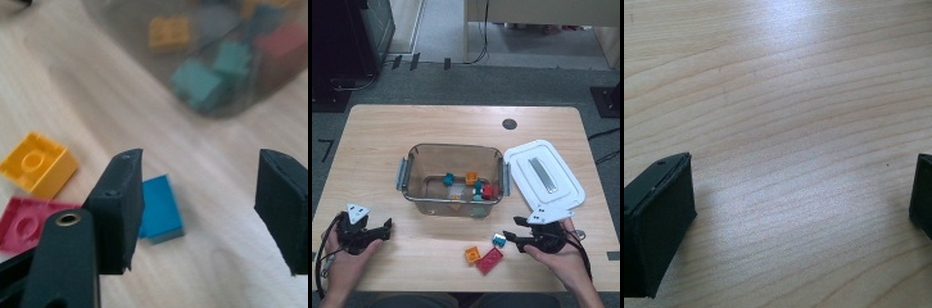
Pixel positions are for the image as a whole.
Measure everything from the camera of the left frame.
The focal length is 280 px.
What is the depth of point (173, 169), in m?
0.174
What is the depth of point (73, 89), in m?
0.222
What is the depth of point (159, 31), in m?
0.248
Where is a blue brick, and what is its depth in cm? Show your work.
Position in the image: (161, 209)
Edge pixels: (146, 181), (164, 240)
Apparent span = √((164 − 146)² + (240 − 181)²) = 62 px
Physical span ≈ 3.3 cm
Depth = focal length × physical span / apparent span = 280 × 3.3 / 62 = 14.9 cm
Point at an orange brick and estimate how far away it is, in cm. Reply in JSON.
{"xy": [37, 163], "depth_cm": 16.7}
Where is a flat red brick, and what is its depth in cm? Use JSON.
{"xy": [25, 223], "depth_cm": 15.4}
